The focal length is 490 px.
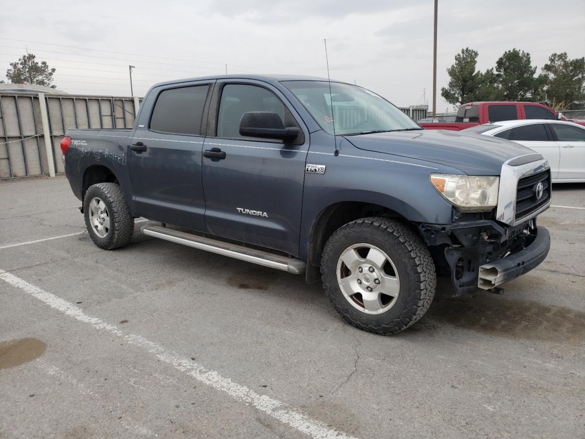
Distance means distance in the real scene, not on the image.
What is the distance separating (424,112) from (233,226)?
21796 millimetres

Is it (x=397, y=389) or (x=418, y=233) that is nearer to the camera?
(x=397, y=389)

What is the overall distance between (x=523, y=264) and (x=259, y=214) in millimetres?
2018

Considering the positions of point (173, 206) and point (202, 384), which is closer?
point (202, 384)

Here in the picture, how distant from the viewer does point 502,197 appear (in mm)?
3166

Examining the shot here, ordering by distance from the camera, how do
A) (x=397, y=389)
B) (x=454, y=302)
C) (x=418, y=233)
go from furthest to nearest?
(x=454, y=302)
(x=418, y=233)
(x=397, y=389)

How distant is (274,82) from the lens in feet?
13.5

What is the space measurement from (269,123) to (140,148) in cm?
196

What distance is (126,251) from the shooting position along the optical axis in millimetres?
5828

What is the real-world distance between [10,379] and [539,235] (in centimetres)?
392

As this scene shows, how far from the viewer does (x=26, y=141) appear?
13562 mm

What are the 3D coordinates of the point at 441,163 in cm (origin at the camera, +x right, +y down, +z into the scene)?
(98, -37, 321)

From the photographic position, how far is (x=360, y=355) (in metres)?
3.27

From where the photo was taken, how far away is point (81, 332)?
12.0ft

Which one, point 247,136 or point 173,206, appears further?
point 173,206

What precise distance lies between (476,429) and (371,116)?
9.00 ft

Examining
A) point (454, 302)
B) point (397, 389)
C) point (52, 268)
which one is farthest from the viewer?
point (52, 268)

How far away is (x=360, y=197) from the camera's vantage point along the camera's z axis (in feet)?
11.3

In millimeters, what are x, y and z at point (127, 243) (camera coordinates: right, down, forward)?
(-1977, 293, 5867)

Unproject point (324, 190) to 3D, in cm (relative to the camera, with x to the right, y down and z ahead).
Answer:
(24, -21, 361)

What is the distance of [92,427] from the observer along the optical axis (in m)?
2.54

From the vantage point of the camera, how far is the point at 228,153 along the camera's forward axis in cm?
424

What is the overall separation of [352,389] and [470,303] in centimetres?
178
